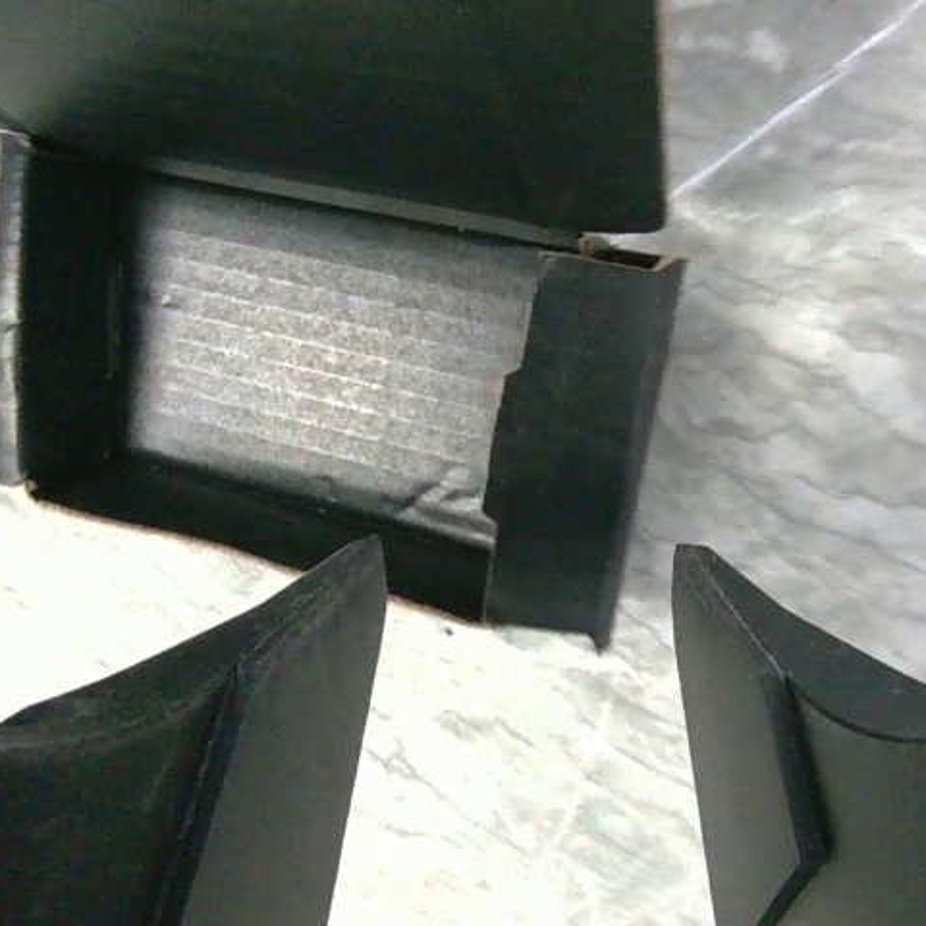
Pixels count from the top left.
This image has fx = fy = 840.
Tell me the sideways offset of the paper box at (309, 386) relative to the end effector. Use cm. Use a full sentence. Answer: The left/right gap between the gripper fingers and the paper box at (309, 386) measures 6 centimetres left.
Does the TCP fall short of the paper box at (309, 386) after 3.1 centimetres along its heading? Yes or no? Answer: Yes
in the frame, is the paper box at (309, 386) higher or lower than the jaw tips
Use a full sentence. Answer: The paper box at (309, 386) is higher in the frame.
